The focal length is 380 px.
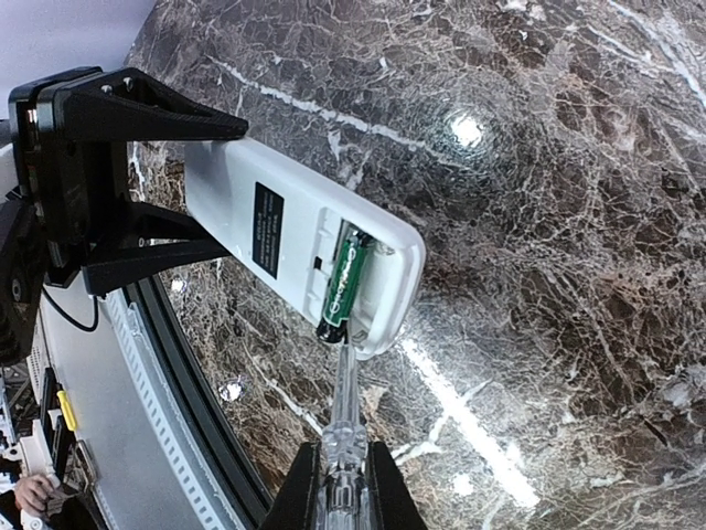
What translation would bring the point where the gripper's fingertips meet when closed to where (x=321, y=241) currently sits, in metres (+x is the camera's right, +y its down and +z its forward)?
(-0.007, -0.060, 0.033)

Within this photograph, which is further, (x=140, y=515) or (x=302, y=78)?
(x=140, y=515)

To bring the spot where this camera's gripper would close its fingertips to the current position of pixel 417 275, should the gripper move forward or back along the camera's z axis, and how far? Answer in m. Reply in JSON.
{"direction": "forward", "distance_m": 0.019}

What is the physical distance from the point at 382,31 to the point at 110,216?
189 mm

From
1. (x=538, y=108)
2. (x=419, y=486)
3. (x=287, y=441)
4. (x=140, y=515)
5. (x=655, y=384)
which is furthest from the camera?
(x=140, y=515)

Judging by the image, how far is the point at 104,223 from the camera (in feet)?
0.565

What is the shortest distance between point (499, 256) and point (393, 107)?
98 millimetres

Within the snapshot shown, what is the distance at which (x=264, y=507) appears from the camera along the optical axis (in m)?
0.244

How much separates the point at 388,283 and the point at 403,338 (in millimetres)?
79

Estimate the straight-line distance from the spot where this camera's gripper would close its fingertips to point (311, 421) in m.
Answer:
0.133

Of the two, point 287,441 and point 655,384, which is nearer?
point 655,384

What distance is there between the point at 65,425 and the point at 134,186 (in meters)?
0.507

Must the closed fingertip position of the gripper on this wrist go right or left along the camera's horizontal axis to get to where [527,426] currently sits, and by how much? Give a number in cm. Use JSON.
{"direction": "right", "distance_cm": 8.3}

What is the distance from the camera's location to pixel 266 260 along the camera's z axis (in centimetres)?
14.9

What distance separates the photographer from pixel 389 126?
19.3 cm

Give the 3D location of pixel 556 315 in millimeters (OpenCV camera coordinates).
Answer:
(92, 21, 144)

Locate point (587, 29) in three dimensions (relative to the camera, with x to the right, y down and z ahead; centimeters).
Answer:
(11.8, -11.3, 13.0)

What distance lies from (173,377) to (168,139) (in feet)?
0.818

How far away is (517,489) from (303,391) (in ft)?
0.443

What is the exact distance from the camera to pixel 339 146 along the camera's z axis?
0.696 ft

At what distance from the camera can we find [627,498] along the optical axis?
0.114 metres

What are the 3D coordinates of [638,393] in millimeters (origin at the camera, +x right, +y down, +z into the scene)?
(124, 54, 119)

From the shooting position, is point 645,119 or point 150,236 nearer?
point 645,119

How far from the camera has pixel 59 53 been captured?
40.4cm

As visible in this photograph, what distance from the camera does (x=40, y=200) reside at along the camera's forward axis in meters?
0.125

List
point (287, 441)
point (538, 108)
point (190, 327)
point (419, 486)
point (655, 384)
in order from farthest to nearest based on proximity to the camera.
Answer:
point (190, 327) > point (287, 441) > point (419, 486) > point (538, 108) > point (655, 384)

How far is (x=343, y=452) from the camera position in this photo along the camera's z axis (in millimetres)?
85
